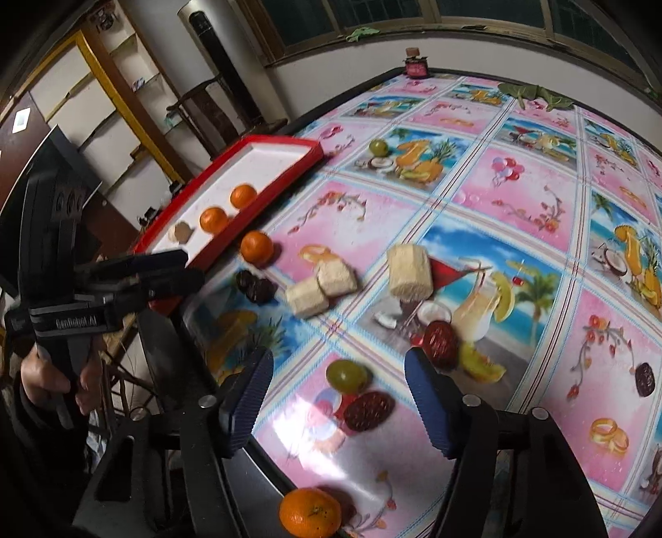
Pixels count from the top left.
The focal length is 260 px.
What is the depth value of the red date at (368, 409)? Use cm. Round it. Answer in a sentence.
Its depth is about 14 cm.
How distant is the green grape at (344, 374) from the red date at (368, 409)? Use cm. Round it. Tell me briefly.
About 3 cm.
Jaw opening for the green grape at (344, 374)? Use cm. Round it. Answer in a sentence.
I'd put it at 3 cm.
